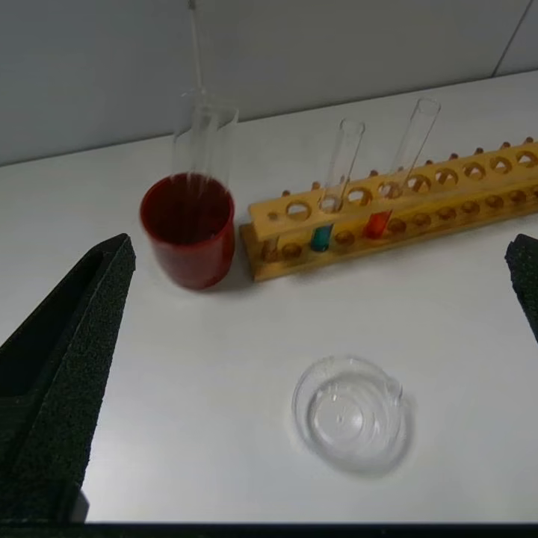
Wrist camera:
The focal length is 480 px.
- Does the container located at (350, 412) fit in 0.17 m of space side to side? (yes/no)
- Yes.
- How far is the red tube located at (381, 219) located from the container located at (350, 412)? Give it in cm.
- 19 cm.
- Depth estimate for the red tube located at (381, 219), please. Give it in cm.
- 48 cm.
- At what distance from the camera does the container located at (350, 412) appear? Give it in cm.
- 43 cm.
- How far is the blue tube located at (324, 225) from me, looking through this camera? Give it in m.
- 0.43 m.
